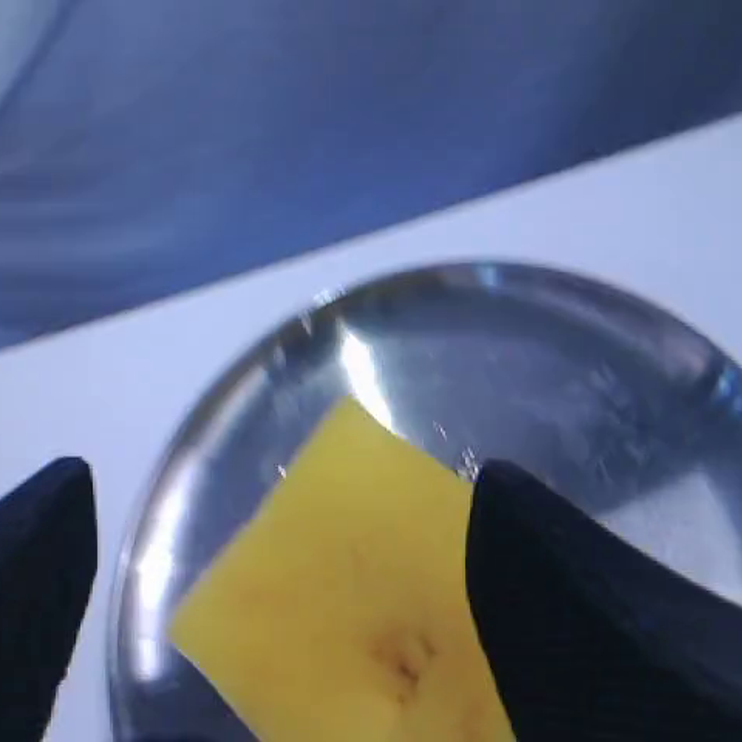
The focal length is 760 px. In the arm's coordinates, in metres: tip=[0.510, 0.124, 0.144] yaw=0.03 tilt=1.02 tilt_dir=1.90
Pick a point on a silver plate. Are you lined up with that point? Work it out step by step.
Silver plate: at (543, 370)
Where the gripper would land if it went straight down: (455, 682)
Gap right in the image: about 0.039 m
Gap up in the image: about 0.120 m
Image right, in the arm's axes = (cos(yaw), sin(yaw)) = (cos(0.03), sin(0.03)) = (1.000, 0.030)
Image up, in the arm's axes = (-sin(yaw), cos(yaw)) = (-0.030, 1.000)
Move = gap right * image right + gap up * image up = 0.039 * (1.000, 0.030) + 0.120 * (-0.030, 1.000) = (0.035, 0.121) m
New position = tip + move = (0.510, 0.124) + (0.035, 0.121) = (0.545, 0.245) m
Length of the move = sqrt(0.035^2 + 0.121^2) = 0.126 m
Lined up (within 0.02 m)? 0.126 >= 0.02, so no
